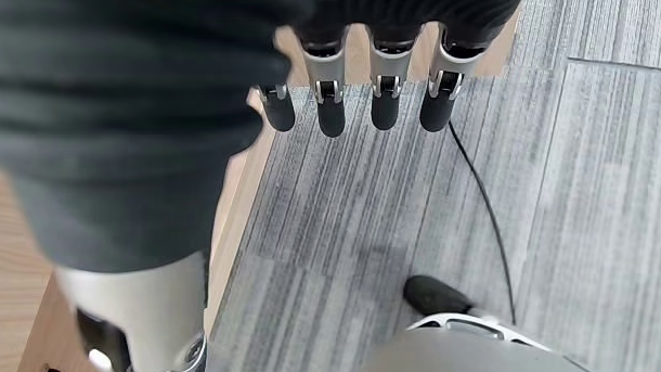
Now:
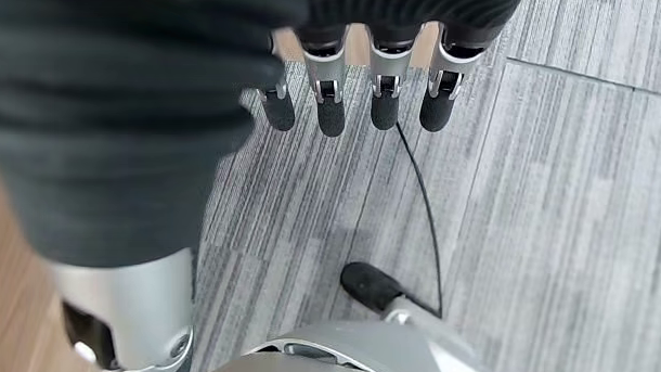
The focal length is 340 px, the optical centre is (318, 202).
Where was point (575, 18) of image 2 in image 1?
[640, 12]
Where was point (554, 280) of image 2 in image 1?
[643, 290]
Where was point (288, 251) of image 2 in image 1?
[350, 265]
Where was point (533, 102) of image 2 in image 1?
[602, 100]
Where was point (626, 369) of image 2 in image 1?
out of view
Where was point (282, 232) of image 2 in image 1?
[343, 248]
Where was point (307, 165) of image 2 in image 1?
[365, 181]
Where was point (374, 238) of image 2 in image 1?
[436, 250]
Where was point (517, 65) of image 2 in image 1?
[580, 64]
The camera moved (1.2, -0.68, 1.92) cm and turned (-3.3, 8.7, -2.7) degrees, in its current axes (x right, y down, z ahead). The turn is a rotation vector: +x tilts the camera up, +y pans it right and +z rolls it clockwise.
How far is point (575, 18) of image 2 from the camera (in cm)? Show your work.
Match in image 1: (640, 12)
Lens distortion: too large to triangulate
Depth: about 57.8 cm
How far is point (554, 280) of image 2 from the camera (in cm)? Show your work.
Match in image 1: (643, 290)
Lens distortion: small
Without the rotation = (643, 290) rotated by (3.3, -8.7, 2.7) degrees = (550, 273)
Disparity in y = 273 - 280 = -7 px, too small to triangulate
Depth: about 54.0 cm
